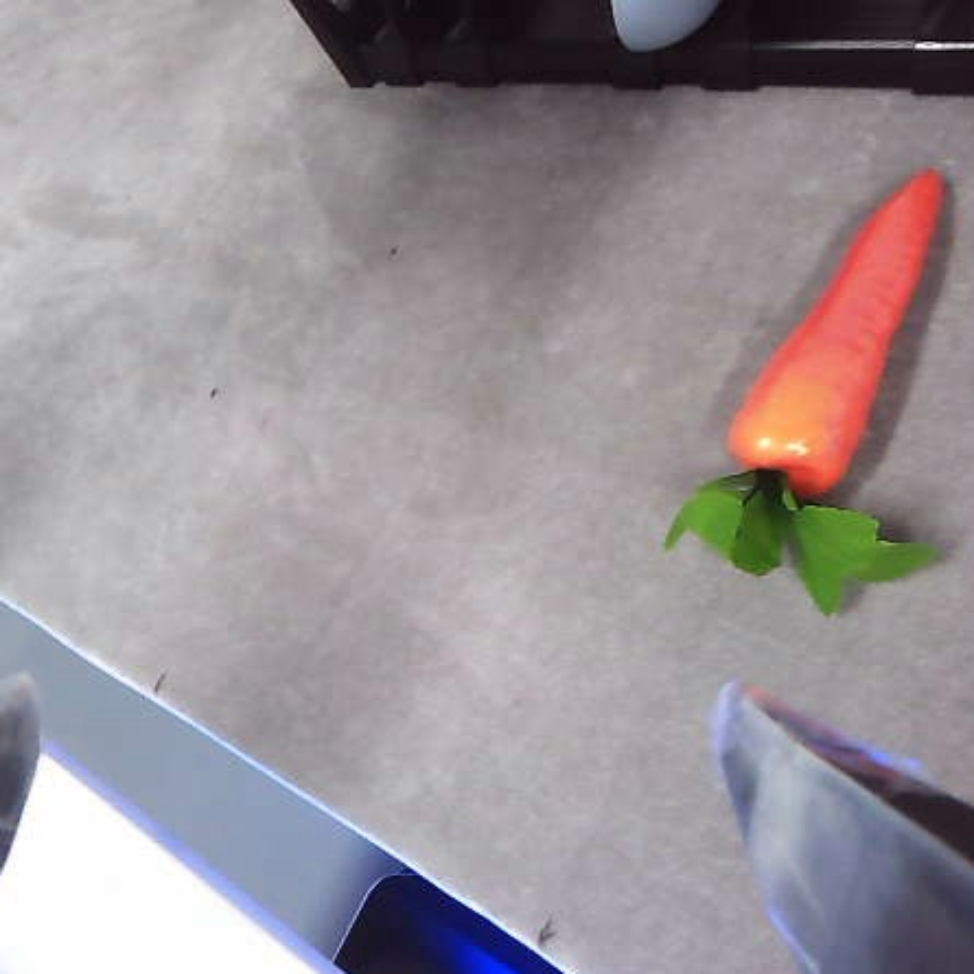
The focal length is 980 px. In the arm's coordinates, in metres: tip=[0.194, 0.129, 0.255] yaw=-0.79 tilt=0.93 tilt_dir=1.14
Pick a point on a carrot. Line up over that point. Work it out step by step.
Carrot: at (828, 373)
Going straight down, the gripper lands at: (696, 909)
Gap right in the image ≈ 0.075 m
Gap up in the image ≈ 0.168 m
Image right, in the arm's axes = (cos(yaw), sin(yaw)) = (cos(-0.79), sin(-0.79)) = (0.704, -0.710)
Image up, in the arm's axes = (-sin(yaw), cos(yaw)) = (0.710, 0.704)
Move = gap right * image right + gap up * image up = 0.075 * (0.704, -0.710) + 0.168 * (0.710, 0.704) = (0.172, 0.065) m
Target = tip + move = (0.194, 0.129) + (0.172, 0.065) = (0.366, 0.194) m
Length of the move = sqrt(0.172^2 + 0.065^2) = 0.184 m
Lined up before moving (within 0.02 m)? 0.184 >= 0.02, so no
